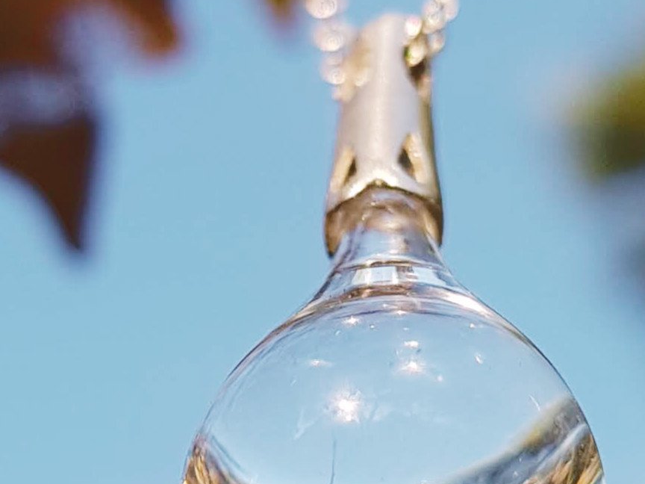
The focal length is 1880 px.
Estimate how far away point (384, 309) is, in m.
0.067
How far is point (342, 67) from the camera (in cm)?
8.0
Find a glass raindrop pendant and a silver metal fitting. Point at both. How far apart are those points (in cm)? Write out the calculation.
Glass raindrop pendant: at (394, 461), depth ≈ 6.3 cm
Silver metal fitting: at (384, 125), depth ≈ 7.7 cm
Difference across the image ≈ 1.4 cm
Depth difference = 7.7 - 6.3 = 1.4 cm
Straight-line distance = sqrt(difference across the image^2 + depth difference^2) = sqrt(1.4^2 + 1.4^2) = 2.0 cm
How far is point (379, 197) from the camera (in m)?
0.076
